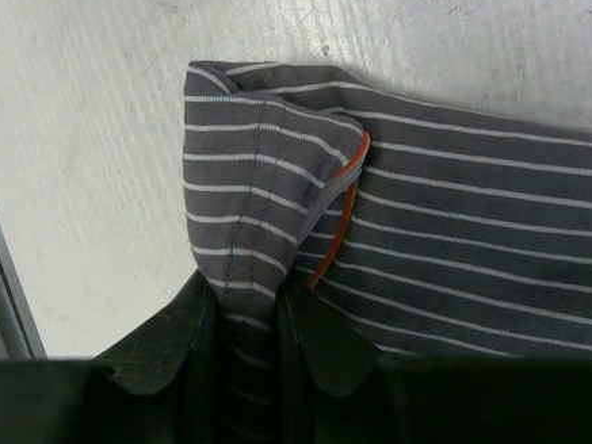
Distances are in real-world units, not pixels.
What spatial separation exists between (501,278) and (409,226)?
0.081ft

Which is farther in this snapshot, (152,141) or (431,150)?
(152,141)

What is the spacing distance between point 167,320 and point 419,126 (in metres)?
0.074

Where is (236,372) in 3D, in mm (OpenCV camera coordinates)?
(-13, 34, 120)

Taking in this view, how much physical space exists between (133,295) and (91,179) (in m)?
0.044

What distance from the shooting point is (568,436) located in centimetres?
3.3

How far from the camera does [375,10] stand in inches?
5.18

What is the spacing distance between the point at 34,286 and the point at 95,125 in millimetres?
77

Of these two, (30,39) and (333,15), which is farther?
(30,39)

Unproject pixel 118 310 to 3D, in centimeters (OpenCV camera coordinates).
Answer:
(-6.5, 3.3, 19.3)

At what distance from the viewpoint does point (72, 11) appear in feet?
0.541

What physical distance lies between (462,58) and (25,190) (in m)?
0.160

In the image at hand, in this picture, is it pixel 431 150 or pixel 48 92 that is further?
pixel 48 92

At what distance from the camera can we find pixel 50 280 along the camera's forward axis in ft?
0.666

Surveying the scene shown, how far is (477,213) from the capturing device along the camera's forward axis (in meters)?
0.130

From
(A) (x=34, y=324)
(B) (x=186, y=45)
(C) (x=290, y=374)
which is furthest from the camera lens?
(A) (x=34, y=324)

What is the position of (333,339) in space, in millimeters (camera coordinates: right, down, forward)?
(6, 19, 91)

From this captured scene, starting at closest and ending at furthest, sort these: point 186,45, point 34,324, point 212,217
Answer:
point 212,217
point 186,45
point 34,324

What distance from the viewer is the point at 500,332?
5.41 inches

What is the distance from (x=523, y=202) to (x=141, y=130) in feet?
0.369

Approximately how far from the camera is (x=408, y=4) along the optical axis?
128 millimetres

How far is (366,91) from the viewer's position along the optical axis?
131mm

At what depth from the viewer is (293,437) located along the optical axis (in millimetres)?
82
